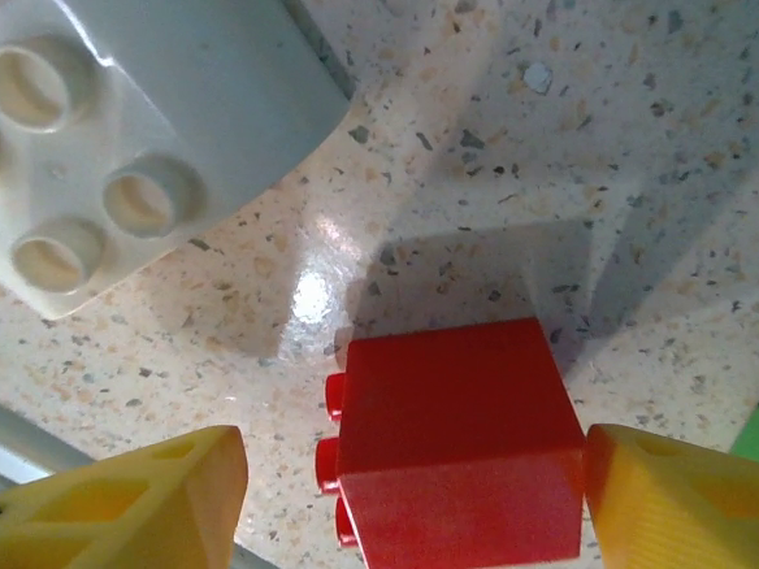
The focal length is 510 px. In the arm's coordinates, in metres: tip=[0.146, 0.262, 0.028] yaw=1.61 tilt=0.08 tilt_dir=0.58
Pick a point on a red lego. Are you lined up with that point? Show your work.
Red lego: at (454, 470)
Spot straight below the gripper: (413, 451)
Offset right in the picture ≈ 0.006 m
Offset up in the picture ≈ 0.010 m, after correcting for the viewing angle (in raw pixels, the point is below the landing spot)
Picture right, in the arm's axes = (cos(yaw), sin(yaw)) = (cos(1.61), sin(1.61)) = (-0.039, 0.999)
Picture up, in the arm's axes = (-sin(yaw), cos(yaw)) = (-0.999, -0.039)
Move = offset right × picture right + offset up × picture up = 0.006 × (-0.039, 0.999) + 0.010 × (-0.999, -0.039) = (-0.010, 0.006) m
New position = tip + move = (0.146, 0.262) + (-0.010, 0.006) = (0.136, 0.268) m
Length of the move = √((-0.010)² + 0.006²) = 0.012 m
Lined up (within 0.02 m)? 0.012 < 0.02, so yes
